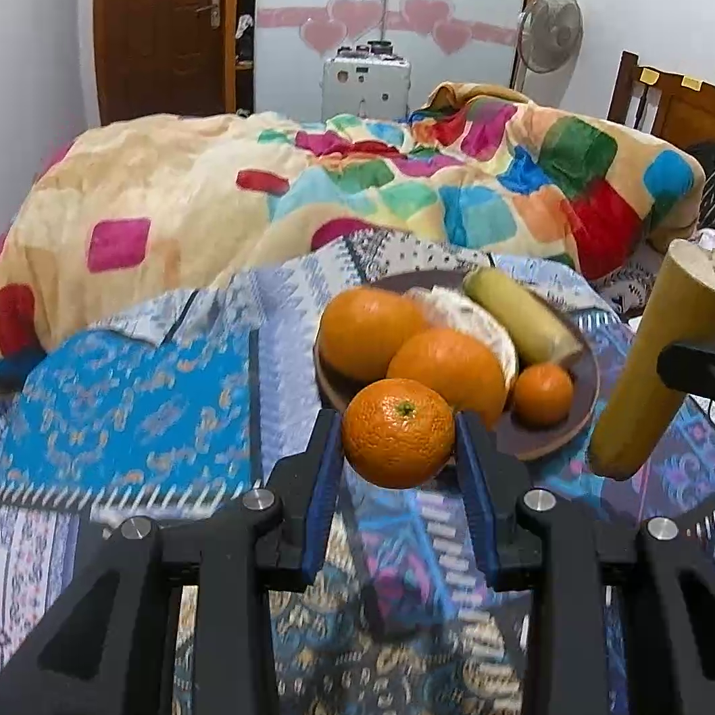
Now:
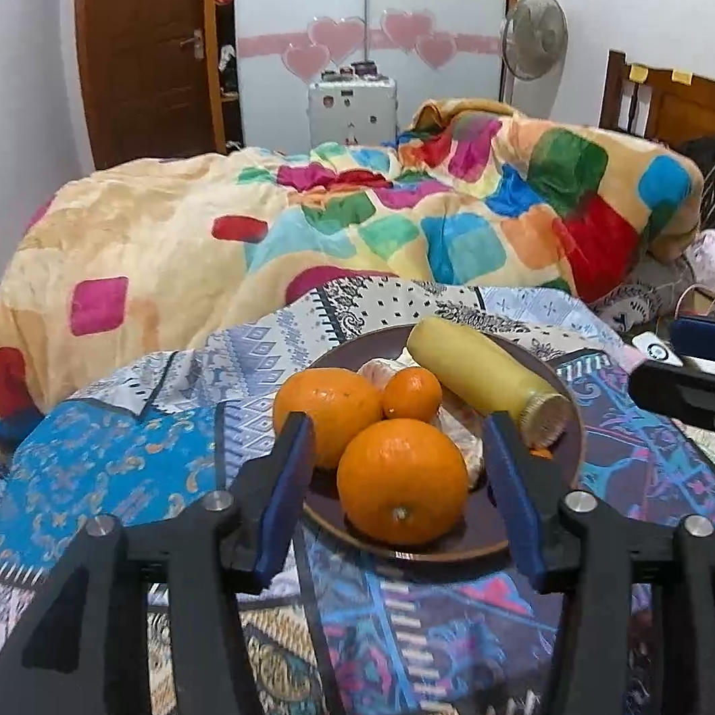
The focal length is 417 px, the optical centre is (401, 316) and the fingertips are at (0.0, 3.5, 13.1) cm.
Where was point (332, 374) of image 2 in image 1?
[380, 294]
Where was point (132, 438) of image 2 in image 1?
[162, 357]
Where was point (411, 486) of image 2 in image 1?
[462, 378]
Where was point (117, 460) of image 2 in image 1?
[146, 377]
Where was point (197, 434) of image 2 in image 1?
[231, 354]
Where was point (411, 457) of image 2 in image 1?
[462, 353]
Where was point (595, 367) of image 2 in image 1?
[603, 322]
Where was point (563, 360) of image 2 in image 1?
[576, 313]
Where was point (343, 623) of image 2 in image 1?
[381, 530]
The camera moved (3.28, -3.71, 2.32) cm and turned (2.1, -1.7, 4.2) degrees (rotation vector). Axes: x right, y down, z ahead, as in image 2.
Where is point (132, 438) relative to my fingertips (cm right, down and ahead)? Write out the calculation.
Match in image 1: (162, 357)
Lens distortion: too large to triangulate
Depth by eye: about 24.7 cm
Right of the camera: about -19.6 cm
Down from the camera: about 8.9 cm
From the fingertips = (right, down, depth) - fingertips = (-19.6, 8.9, 24.7) - (0.0, 3.5, 13.1) = (-19.6, 5.4, 11.6) cm
Would closing now pinch that exact spot? no
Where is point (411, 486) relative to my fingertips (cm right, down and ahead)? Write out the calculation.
Match in image 1: (462, 378)
Lens distortion: too large to triangulate
Depth by eye: about 17.1 cm
Right of the camera: about 0.5 cm
Down from the camera: about 7.4 cm
From the fingertips = (right, down, depth) - fingertips = (0.5, 7.4, 17.1) - (0.0, 3.5, 13.1) = (0.5, 3.9, 4.0) cm
Would closing now pinch that exact spot? no
